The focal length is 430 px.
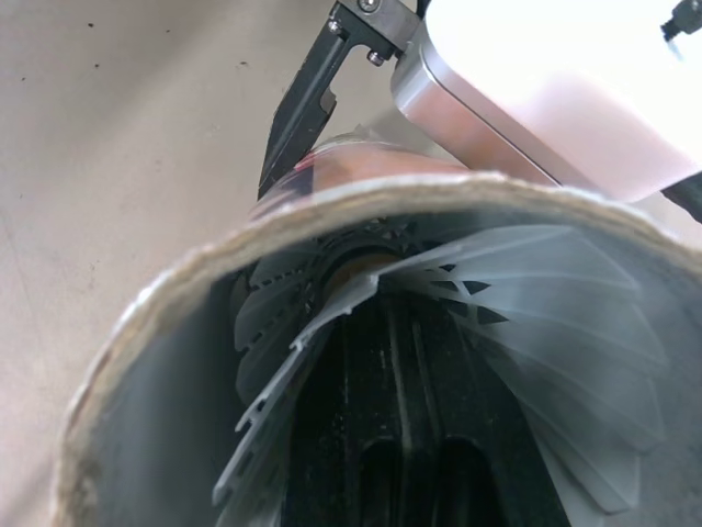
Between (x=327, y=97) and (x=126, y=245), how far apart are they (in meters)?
0.094

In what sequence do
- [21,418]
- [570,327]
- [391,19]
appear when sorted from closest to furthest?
[570,327], [391,19], [21,418]

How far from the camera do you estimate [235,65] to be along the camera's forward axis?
0.171 m

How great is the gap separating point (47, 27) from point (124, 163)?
5.6cm

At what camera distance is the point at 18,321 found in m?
0.152

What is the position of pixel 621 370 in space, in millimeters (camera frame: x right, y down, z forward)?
(43, 17, 68)

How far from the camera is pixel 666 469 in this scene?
6.2 cm

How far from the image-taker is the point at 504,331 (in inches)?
3.50

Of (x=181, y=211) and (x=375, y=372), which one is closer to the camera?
(x=375, y=372)

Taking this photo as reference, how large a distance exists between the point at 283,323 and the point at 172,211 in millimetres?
99

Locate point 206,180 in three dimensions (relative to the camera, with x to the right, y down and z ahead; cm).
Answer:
(-5.7, -3.3, 16.8)

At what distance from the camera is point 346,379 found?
6.1cm

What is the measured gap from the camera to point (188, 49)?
0.167 meters

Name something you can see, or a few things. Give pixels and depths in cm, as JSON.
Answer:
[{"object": "shuttlecock", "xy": [547, 317], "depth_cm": 7.8}]

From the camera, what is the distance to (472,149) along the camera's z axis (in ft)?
0.249

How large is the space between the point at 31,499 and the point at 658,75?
8.50 inches

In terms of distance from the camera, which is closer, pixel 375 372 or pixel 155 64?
pixel 375 372

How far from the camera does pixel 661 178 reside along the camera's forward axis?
0.069 meters
